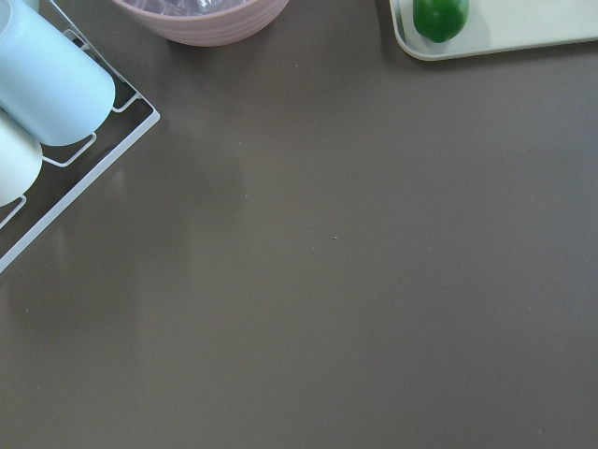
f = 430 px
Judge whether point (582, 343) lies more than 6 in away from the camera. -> Yes
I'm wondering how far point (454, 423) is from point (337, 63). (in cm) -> 34.2 cm
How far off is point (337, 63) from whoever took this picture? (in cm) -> 42.3 cm
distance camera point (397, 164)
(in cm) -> 40.3 cm
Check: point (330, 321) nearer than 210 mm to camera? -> No
